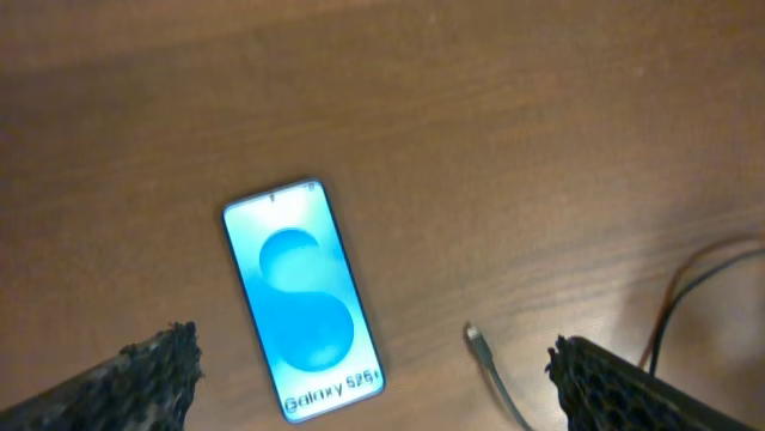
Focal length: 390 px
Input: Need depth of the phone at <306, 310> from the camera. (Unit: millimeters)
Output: That's 276 millimeters.
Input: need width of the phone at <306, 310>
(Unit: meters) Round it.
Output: 0.08 meters, roughly.
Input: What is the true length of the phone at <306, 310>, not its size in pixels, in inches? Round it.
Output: It comes to about 6 inches.
